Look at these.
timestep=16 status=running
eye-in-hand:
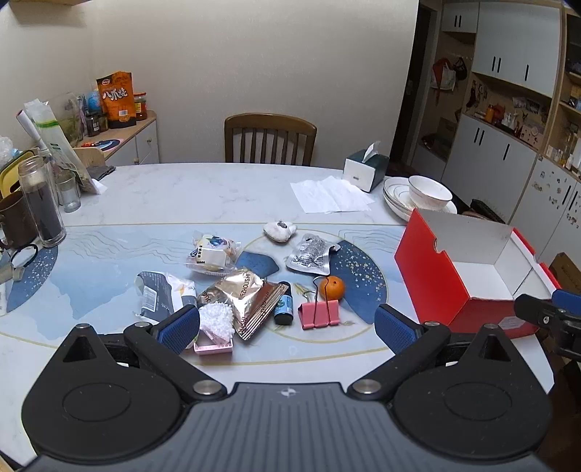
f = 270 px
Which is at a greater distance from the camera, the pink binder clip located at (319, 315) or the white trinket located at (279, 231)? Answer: the white trinket
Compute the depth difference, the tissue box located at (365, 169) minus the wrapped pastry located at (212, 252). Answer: approx. 29.2 cm
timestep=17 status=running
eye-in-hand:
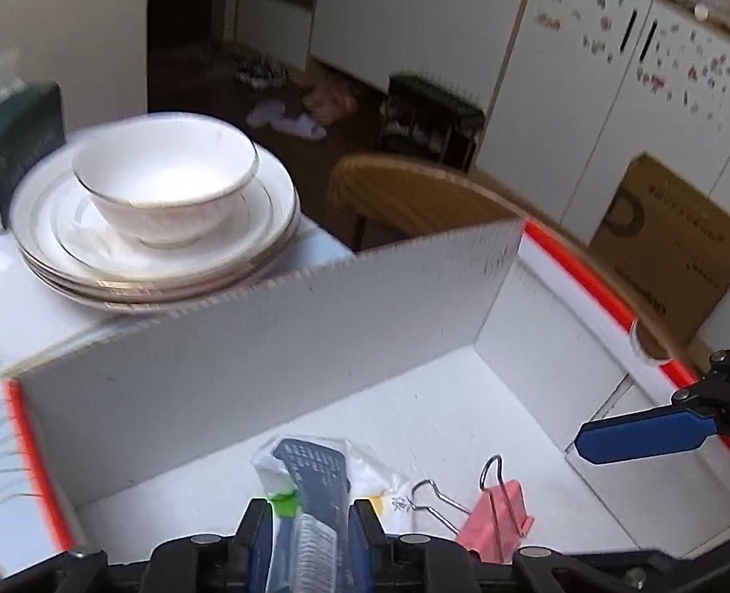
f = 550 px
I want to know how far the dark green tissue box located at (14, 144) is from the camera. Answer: approx. 37.5 cm
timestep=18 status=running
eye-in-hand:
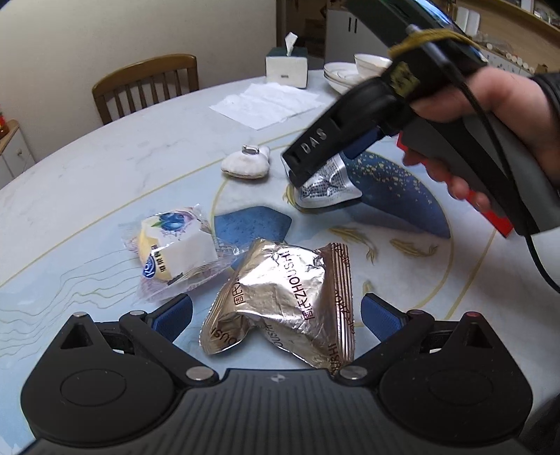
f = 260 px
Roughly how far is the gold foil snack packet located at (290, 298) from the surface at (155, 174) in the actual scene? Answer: approx. 24.6 cm
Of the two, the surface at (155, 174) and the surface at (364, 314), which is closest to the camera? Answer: the surface at (364, 314)
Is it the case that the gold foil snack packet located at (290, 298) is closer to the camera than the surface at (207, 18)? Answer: yes
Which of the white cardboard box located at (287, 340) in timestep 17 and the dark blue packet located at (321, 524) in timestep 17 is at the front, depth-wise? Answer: the dark blue packet
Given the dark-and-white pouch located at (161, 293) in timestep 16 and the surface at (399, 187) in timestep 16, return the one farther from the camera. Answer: the surface at (399, 187) in timestep 16
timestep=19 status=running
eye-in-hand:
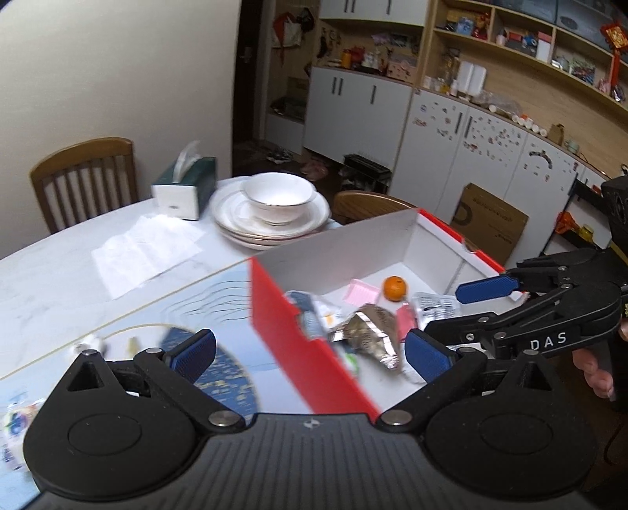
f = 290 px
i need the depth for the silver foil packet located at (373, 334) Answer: approx. 30.5 cm
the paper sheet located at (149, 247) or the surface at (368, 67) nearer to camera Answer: the paper sheet located at (149, 247)
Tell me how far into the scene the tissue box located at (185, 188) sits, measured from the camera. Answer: approx. 47.3 cm
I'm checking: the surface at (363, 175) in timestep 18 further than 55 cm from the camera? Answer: no
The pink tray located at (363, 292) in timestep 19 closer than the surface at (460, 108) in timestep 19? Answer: yes
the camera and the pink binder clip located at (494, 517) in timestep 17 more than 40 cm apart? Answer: no
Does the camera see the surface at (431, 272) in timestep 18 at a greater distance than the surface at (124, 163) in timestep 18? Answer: no
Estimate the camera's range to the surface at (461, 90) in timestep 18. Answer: approx. 8.9 cm
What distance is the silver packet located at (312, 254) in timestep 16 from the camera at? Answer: approx. 44.7 cm
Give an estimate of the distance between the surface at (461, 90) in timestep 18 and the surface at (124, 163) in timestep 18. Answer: approx. 38.5 cm
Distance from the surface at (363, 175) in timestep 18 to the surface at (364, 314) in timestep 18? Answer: approx. 20.0 cm
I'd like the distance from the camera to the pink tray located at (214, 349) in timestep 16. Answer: approx. 28.4 cm
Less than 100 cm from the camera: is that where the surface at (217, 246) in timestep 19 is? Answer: yes
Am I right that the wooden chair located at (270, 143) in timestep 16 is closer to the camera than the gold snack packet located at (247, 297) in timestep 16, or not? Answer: no
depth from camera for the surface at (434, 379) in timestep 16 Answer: approx. 5.6 cm
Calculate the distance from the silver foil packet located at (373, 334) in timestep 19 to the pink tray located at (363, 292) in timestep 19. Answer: approx. 12.2 cm
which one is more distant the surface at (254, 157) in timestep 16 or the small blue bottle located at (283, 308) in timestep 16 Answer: the surface at (254, 157) in timestep 16
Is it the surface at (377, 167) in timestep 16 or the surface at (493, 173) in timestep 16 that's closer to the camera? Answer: the surface at (377, 167) in timestep 16
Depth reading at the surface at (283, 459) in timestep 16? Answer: approx. 3.8 cm
